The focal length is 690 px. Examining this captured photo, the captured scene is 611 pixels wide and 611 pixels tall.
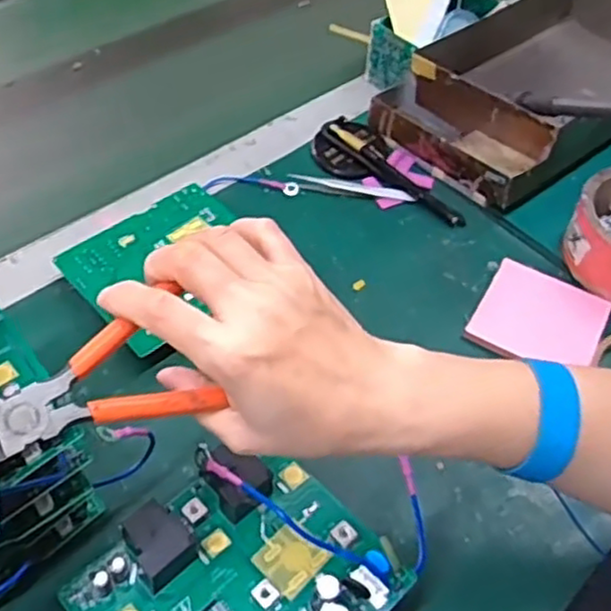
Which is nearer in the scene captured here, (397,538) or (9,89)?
(397,538)

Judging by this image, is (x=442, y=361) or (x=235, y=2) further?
(x=235, y=2)

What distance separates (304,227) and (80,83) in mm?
300

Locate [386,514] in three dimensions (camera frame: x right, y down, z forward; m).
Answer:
(0.048, 0.125, 0.426)

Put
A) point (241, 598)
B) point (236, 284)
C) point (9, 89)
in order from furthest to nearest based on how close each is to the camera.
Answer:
1. point (9, 89)
2. point (241, 598)
3. point (236, 284)

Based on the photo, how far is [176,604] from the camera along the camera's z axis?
13.20 inches

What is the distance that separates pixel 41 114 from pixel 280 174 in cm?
24.6

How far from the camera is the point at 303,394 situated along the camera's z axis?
0.27 meters

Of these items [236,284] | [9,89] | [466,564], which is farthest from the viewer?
[9,89]

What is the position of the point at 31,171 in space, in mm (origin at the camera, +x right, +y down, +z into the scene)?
(-239, -118, 599)

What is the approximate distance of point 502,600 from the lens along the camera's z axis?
39.9 centimetres

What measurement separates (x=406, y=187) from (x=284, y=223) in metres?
0.11

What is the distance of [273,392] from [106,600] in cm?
14.9

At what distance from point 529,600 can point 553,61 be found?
52.3cm

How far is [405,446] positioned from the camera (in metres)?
0.29

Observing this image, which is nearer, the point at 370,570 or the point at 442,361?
the point at 442,361

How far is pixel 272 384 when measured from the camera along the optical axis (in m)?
0.27

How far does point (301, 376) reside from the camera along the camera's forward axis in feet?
0.89

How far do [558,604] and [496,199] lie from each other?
30.7 cm

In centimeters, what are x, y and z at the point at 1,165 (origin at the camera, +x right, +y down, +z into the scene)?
(-26.9, -12.5, 60.6)

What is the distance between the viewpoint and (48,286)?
20.41 inches

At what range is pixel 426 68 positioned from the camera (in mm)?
614

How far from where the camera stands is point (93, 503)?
1.364 ft
